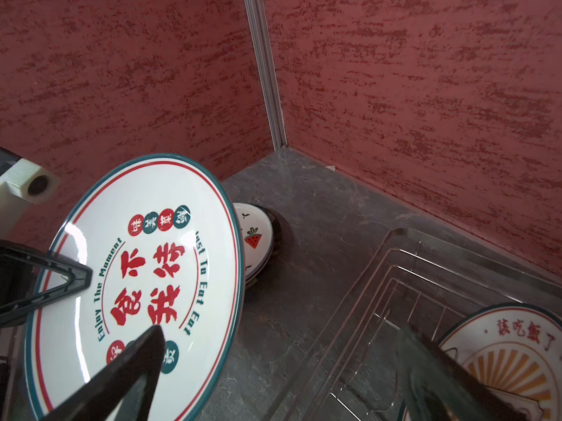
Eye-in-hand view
<question>Distance of the sunburst plate at [512, 367] from the lens? Round it. Spell it out.</question>
<answer>twenty centimetres</answer>
<question>Is distance camera to pixel [512, 202] smaller than 90 centimetres?</question>
<answer>yes</answer>
<question>Pixel [438, 172] vs pixel [278, 187], which is nearer the lens?</question>
<answer>pixel [438, 172]</answer>
